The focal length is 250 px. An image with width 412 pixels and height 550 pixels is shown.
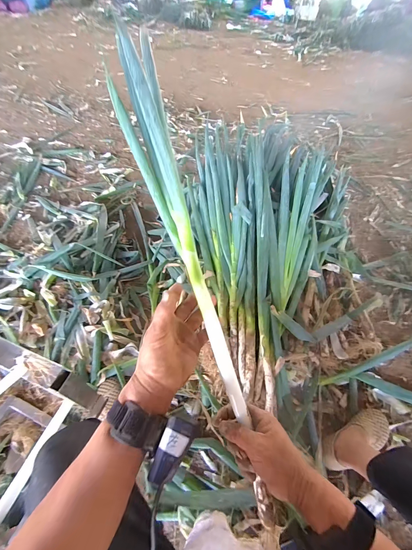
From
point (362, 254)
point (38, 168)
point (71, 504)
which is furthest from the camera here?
point (38, 168)

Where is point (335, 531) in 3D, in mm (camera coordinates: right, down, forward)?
(132, 262, 255)

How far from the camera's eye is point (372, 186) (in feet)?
5.30

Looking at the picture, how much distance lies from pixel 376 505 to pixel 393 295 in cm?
78.4

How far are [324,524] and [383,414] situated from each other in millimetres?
689

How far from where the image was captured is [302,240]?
0.84 m

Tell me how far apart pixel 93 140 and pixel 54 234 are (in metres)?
0.99

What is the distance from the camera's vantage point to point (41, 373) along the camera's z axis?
0.60 metres

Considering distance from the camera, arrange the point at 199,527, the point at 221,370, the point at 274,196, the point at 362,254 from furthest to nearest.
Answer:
1. the point at 362,254
2. the point at 274,196
3. the point at 199,527
4. the point at 221,370

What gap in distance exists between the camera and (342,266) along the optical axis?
3.306 feet

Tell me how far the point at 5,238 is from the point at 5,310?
454mm

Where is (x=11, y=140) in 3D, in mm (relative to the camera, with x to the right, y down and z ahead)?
(-1335, -925, 1717)

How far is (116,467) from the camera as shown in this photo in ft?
0.83

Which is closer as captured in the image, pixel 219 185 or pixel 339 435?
pixel 339 435

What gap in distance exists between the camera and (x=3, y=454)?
25.66 inches

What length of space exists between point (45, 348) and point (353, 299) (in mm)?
1126

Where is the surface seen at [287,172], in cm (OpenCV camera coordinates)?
(28.6, -36.0, 87.9)

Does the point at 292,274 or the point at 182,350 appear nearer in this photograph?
the point at 182,350

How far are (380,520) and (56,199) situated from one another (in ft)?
5.93

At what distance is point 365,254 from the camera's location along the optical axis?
1.25 m

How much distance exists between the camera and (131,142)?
405 mm

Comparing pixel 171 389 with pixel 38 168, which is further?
pixel 38 168

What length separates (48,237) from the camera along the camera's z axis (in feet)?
3.72
